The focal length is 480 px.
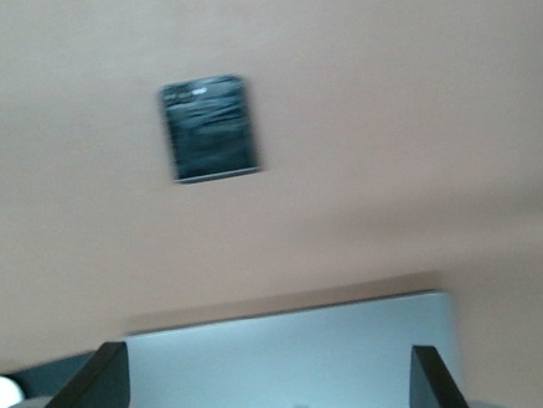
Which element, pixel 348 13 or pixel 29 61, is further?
pixel 29 61

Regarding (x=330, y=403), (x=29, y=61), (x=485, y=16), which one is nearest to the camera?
(x=485, y=16)

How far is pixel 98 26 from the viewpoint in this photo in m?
0.412

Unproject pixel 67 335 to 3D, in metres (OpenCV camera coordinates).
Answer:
(-0.191, 0.124, 0.470)

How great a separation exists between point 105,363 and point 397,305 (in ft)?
1.102

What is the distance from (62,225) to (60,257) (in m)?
0.031

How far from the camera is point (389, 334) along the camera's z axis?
437 mm

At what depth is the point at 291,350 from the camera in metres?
0.450

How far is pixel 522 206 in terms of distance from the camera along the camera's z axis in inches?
16.18

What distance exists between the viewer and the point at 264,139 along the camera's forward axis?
419 mm

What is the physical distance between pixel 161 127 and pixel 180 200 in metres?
0.066

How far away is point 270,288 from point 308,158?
0.124 meters

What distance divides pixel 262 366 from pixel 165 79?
27.4 centimetres

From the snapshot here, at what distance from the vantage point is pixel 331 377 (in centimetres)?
45.1

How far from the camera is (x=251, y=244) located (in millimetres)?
438

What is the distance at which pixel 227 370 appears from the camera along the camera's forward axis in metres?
0.459

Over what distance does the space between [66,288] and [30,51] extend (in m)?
0.214

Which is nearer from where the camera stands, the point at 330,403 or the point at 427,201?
the point at 427,201

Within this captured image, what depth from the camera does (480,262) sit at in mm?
424

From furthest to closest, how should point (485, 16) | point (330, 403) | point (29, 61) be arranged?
point (330, 403) → point (29, 61) → point (485, 16)

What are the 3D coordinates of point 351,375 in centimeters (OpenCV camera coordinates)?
(7.5, 15.9, 44.8)

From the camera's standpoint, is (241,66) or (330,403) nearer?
(241,66)

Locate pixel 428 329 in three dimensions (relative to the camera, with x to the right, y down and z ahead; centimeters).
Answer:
(14.3, 11.4, 43.2)
